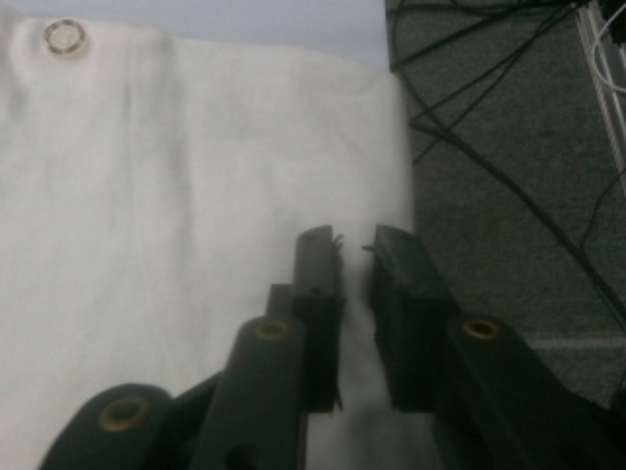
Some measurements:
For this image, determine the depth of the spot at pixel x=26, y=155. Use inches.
4.8
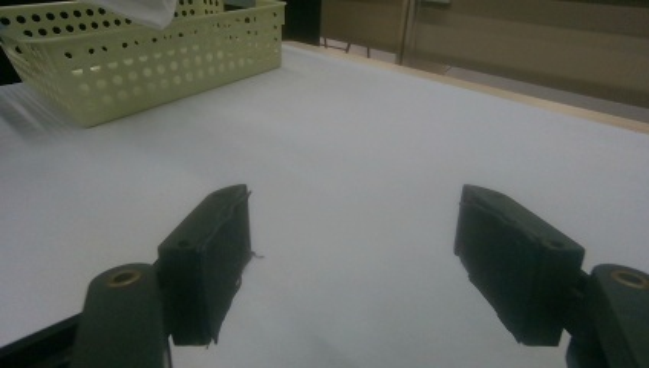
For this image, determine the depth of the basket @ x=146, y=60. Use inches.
13.2
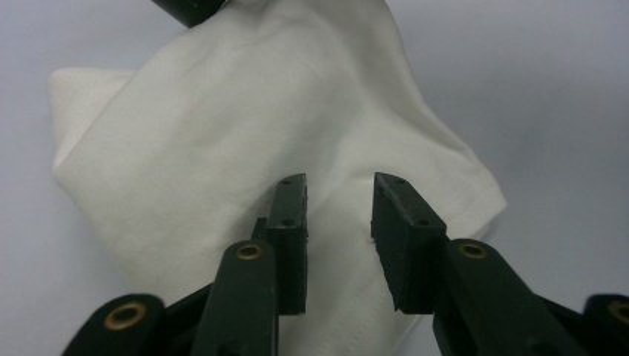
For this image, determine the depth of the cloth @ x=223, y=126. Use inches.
4.0
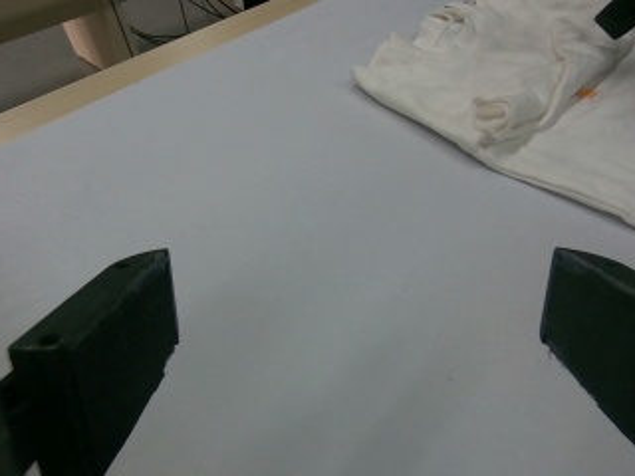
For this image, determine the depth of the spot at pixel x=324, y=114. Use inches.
13.3
